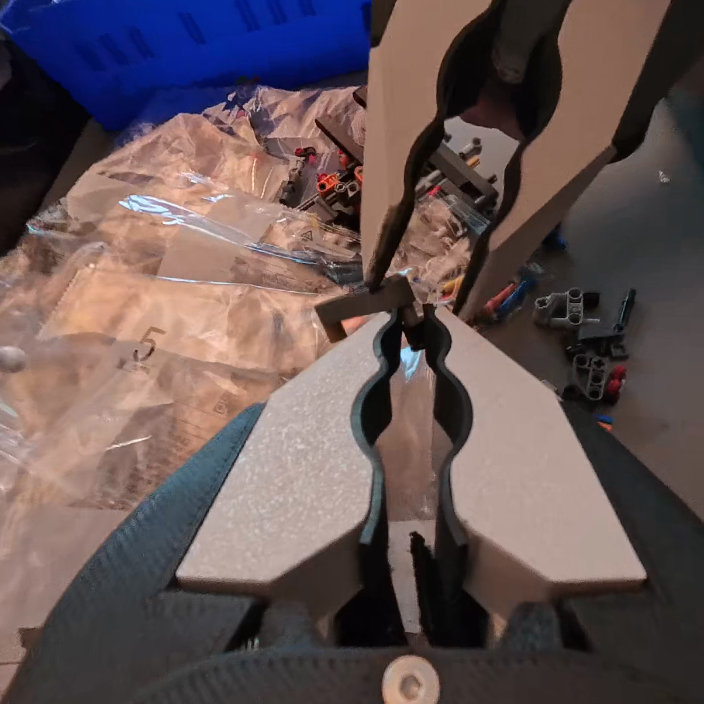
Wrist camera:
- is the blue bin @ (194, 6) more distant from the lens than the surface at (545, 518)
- yes
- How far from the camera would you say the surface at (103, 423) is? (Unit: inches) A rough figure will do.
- That's 10 in.
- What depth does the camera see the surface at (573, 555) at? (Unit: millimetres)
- Roughly 62 mm from the viewpoint.
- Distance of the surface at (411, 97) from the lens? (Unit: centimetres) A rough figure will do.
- Looks like 13 cm.
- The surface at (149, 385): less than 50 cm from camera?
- yes
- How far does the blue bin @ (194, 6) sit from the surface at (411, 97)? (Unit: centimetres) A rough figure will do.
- roughly 34 cm
